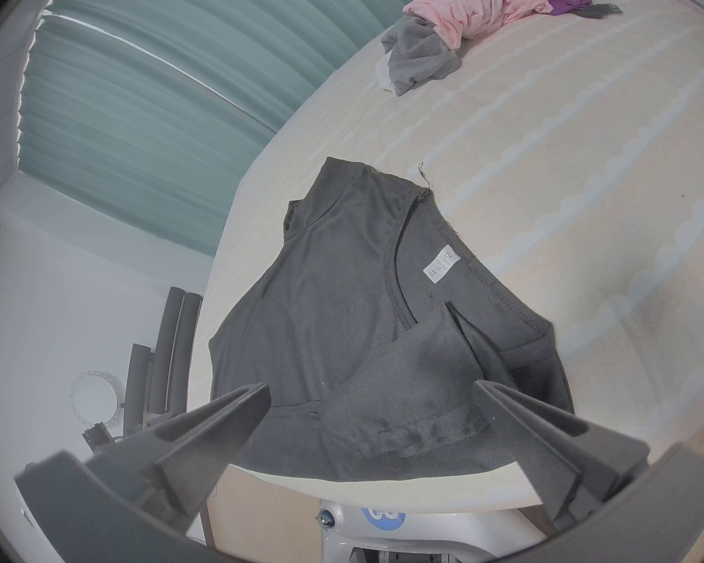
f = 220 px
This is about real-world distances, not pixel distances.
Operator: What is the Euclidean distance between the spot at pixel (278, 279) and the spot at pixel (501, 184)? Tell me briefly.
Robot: Somewhere around 34 centimeters.
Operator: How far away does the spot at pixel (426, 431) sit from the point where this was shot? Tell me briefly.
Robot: Around 14 centimeters.
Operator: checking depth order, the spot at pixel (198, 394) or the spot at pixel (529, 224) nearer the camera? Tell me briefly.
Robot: The closer one is the spot at pixel (529, 224).
